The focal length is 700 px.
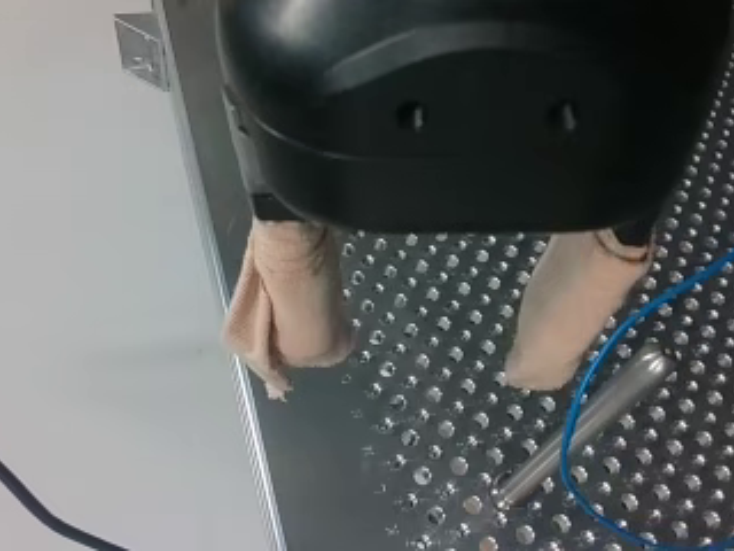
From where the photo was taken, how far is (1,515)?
0.313 meters

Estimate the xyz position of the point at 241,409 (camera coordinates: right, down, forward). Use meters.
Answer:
(-0.063, 0.068, 0.352)

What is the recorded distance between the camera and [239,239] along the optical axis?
410mm

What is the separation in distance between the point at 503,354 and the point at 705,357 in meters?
0.124

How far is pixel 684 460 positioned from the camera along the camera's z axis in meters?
0.365

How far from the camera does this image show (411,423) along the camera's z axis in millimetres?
357

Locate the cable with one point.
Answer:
[631,322]

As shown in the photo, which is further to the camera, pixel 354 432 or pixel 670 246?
pixel 670 246

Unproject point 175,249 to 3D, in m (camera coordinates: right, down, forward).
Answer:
(-0.110, -0.015, 0.407)

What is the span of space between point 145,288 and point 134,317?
2.0 cm

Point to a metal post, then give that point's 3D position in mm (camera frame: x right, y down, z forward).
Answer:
(592,418), at (82, 52, 247)

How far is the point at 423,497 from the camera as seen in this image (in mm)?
335

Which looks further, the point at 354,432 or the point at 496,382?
the point at 496,382

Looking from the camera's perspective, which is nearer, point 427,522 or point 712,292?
point 427,522

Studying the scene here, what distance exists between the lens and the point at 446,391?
0.369 metres

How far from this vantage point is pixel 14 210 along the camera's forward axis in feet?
1.328

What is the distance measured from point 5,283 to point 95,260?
0.148 feet

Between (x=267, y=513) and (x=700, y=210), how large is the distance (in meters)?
0.348

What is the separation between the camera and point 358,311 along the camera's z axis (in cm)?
39.0
